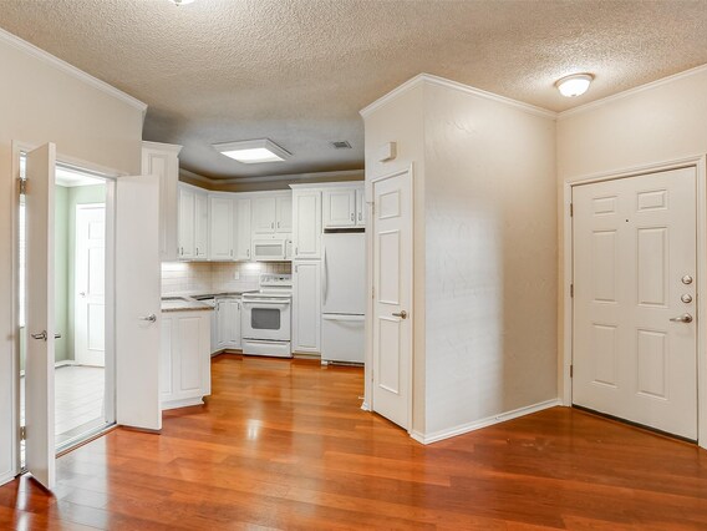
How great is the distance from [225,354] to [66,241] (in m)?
2.77

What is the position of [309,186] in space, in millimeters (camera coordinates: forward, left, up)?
(5933, 665, 1172)

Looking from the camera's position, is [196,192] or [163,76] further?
[196,192]

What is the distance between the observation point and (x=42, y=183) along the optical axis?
2.37m

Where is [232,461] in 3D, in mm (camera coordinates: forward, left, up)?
(2754, 847, -1362)

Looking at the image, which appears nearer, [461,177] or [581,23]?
[581,23]

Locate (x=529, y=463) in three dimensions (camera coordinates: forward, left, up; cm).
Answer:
(283, -121, -136)

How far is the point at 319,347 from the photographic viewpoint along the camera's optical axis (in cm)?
585

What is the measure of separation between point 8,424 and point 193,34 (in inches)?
108

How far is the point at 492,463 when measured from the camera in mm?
2827

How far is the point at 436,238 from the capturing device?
3224 mm

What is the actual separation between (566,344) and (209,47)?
13.1ft

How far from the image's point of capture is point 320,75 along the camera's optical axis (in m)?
3.13

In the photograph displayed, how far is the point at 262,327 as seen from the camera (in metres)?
6.07

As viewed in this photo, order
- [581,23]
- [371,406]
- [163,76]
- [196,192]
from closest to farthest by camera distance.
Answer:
1. [581,23]
2. [163,76]
3. [371,406]
4. [196,192]

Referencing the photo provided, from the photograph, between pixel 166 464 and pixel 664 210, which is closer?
pixel 166 464

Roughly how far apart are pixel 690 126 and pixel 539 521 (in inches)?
121

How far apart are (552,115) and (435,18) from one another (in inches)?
82.4

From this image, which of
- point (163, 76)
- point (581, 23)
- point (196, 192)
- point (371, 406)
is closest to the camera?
point (581, 23)

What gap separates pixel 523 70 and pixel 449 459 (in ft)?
9.57

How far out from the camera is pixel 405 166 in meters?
3.33

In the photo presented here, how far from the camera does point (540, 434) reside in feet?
10.9

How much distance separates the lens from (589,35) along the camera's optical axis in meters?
2.66
